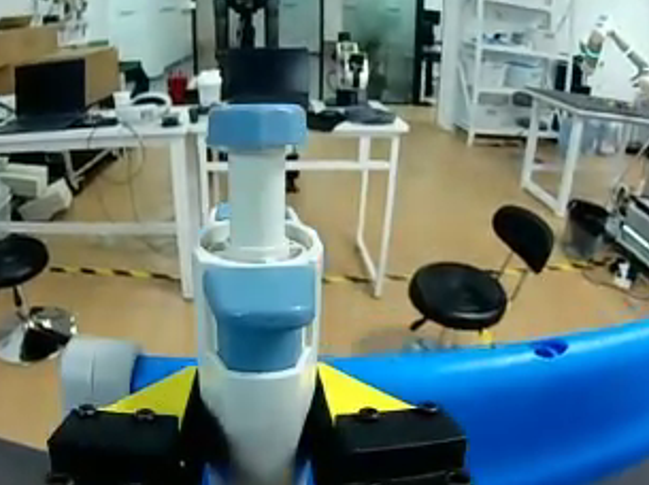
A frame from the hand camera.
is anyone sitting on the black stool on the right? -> no, it's empty
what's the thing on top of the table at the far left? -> it's an open black laptop.
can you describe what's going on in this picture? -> a gripper with black and yellow fingers is up against a white and light blue cylindrical part, with a big bright blue curved piece behind it. beyond that is a lab-like room with white tables, laptops, black stools and shelves. there's a strip of black and yellow tape across the tan floor.
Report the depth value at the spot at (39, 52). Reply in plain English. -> Approximately 2.64 m.
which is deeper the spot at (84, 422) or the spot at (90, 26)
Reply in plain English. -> The spot at (90, 26) is further.
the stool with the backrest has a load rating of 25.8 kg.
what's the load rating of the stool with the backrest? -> 25.8 kg
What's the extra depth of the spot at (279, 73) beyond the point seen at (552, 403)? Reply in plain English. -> 1.72 m, approximately.
